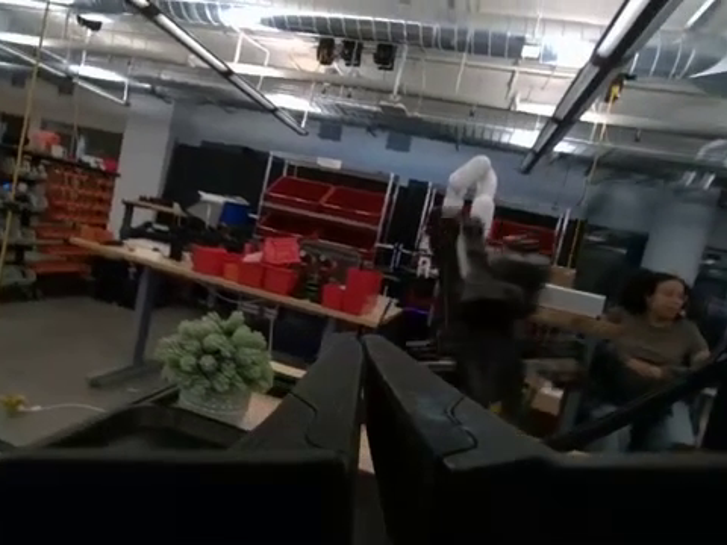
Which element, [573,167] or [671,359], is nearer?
[671,359]

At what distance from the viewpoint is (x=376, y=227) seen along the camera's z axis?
370.4cm

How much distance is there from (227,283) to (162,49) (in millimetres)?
3250

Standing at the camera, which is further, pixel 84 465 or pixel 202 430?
pixel 202 430

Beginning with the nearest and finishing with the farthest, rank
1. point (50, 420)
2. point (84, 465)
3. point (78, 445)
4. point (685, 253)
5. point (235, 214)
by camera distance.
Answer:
point (84, 465)
point (78, 445)
point (50, 420)
point (235, 214)
point (685, 253)

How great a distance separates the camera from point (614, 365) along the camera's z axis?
7.167 feet

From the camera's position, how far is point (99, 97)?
474.2 centimetres

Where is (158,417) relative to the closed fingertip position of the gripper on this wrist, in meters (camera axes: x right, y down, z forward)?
(-0.252, 0.156, 0.466)

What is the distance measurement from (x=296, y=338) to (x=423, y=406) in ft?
8.926

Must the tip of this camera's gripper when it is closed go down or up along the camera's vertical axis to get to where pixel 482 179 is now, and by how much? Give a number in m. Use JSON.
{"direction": "up", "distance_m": 0.434}

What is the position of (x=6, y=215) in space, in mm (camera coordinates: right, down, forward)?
(-2630, -420, 3389)

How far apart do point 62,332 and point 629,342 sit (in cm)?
337.2

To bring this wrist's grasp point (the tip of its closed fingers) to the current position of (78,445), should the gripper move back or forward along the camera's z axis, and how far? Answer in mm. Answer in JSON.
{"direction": "forward", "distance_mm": 377}

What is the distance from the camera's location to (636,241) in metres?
4.416

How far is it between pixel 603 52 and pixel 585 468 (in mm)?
3153

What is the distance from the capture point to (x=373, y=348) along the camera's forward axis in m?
0.097

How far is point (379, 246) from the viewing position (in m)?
3.667

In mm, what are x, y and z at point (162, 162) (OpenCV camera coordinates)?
(-2022, -1105, 4784)

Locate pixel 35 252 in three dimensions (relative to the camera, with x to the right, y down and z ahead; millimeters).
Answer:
(-2581, -161, 3640)

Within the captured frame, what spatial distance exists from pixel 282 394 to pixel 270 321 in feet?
6.756

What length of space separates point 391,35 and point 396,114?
4.177ft

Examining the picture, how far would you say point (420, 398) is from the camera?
74mm

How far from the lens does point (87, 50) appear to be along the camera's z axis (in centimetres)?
447.7

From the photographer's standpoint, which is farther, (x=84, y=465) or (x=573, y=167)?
(x=573, y=167)

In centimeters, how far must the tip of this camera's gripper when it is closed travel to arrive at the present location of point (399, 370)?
2.5

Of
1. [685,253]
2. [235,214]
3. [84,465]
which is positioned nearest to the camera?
[84,465]

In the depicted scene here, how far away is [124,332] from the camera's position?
3490 mm
